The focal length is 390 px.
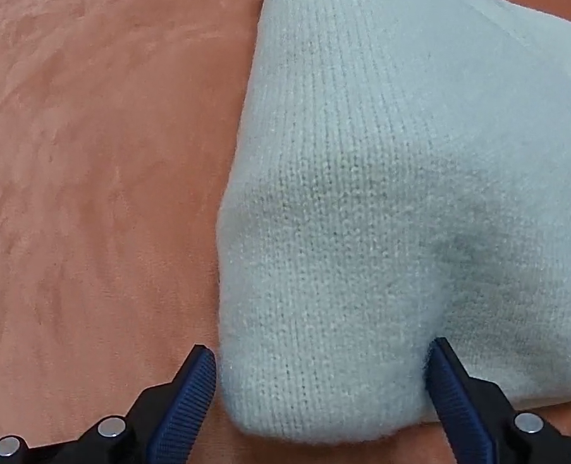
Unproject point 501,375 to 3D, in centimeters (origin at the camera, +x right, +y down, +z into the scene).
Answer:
(8.1, 5.4, 12.3)

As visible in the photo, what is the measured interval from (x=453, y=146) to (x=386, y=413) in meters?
0.08

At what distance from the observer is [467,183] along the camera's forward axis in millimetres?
103

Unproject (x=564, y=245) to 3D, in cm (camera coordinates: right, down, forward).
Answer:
(10.2, 0.4, 11.6)

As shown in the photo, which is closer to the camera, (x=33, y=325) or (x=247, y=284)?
(x=247, y=284)

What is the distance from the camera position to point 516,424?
0.216 feet

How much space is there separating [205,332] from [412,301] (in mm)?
85

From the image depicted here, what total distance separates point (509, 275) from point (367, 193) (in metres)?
0.06

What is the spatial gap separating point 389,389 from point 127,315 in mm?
108

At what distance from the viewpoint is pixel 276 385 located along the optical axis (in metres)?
0.10

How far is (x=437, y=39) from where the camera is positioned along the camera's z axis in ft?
0.41

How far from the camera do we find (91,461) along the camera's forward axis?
0.06 metres

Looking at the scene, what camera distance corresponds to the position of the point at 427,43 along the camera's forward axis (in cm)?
12.2

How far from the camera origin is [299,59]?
0.394ft

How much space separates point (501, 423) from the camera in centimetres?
6.9

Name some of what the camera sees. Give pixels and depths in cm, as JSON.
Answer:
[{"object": "cream knitted garment", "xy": [413, 188], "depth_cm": 10.0}, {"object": "orange bed cover", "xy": [33, 150], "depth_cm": 18.1}]

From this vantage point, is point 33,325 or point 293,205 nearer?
point 293,205

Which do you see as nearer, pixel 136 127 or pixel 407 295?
pixel 407 295
